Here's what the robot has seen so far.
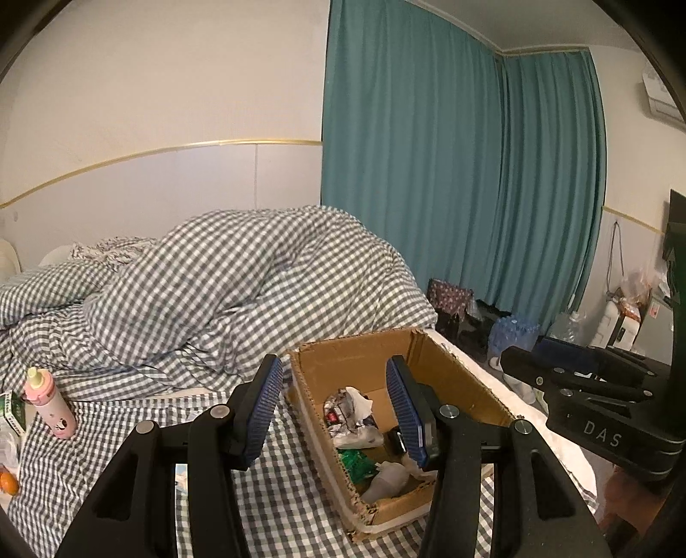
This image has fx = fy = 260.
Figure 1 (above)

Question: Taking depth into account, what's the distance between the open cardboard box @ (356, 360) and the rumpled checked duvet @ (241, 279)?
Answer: 25.4cm

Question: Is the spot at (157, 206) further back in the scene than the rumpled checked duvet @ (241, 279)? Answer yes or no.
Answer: yes

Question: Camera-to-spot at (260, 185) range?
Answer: 117.1cm

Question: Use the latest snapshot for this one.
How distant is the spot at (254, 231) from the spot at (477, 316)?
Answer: 189.5cm

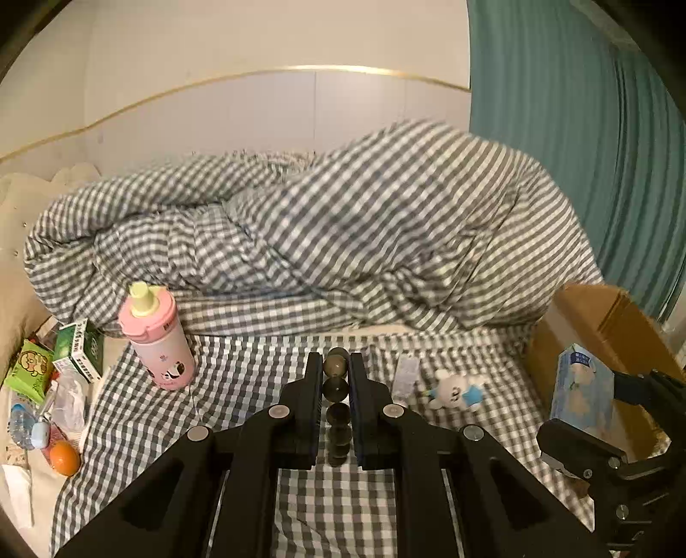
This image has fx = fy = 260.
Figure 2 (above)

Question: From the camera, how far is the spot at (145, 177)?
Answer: 32.7cm

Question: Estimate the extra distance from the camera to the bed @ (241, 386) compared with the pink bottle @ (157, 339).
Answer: 6.9cm

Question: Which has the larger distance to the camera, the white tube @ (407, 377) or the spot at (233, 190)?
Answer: the spot at (233, 190)

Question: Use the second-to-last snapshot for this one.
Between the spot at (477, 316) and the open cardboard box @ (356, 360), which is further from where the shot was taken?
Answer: the spot at (477, 316)

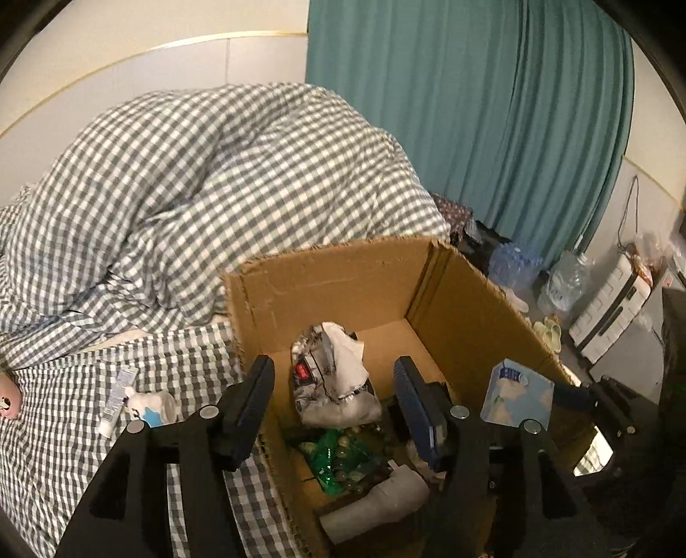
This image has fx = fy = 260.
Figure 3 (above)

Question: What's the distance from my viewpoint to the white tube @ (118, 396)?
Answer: 24.8cm

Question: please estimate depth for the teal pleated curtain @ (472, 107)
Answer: 121.8cm

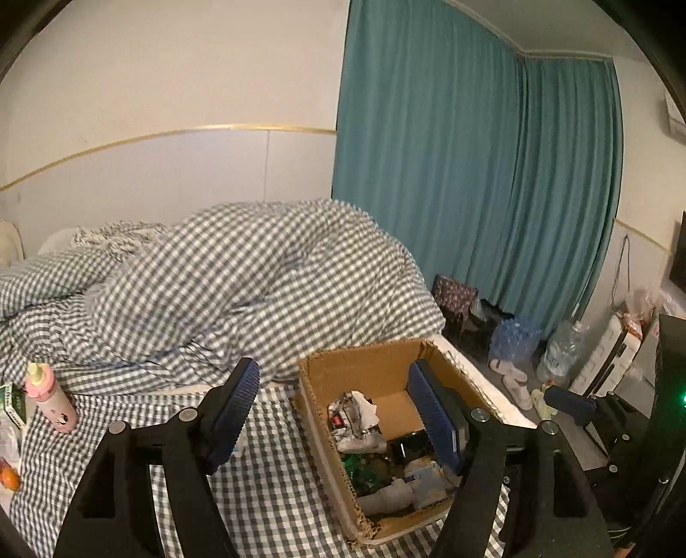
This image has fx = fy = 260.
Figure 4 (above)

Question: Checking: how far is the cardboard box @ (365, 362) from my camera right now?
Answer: 42.7cm

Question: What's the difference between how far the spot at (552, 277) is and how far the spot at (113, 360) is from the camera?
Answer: 111.8cm

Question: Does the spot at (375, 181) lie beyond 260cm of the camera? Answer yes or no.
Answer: no

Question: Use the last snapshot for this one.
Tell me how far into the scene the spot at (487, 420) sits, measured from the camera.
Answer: 7.2cm

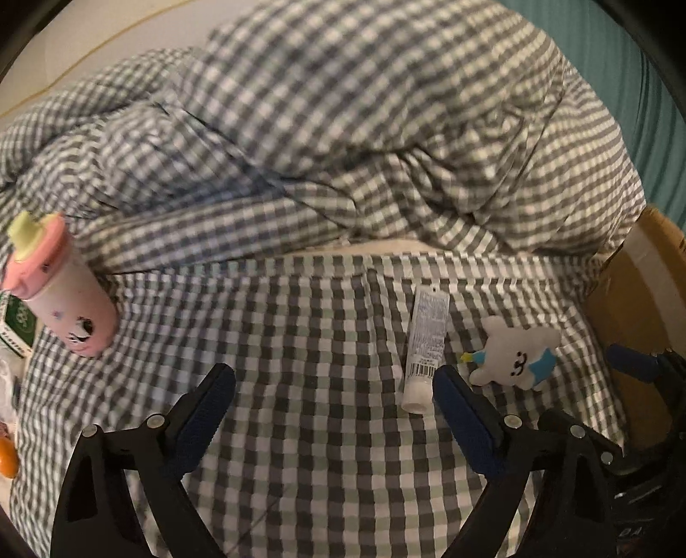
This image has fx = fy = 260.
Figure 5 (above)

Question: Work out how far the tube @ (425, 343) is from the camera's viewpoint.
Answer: 18.8cm

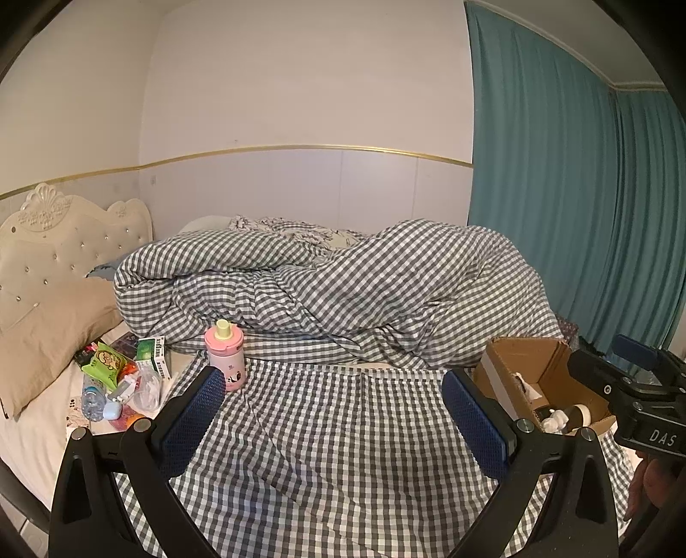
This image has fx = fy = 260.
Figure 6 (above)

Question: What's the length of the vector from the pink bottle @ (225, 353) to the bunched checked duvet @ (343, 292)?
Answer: 27.4cm

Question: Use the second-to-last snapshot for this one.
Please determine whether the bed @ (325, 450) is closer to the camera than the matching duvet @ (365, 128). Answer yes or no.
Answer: yes

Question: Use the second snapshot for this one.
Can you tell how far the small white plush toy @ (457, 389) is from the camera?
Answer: 28.5cm

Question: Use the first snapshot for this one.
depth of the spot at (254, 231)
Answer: 49.4cm

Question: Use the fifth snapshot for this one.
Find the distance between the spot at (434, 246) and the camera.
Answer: 26.6cm

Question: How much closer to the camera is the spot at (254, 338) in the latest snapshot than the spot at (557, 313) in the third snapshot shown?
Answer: 54.1cm

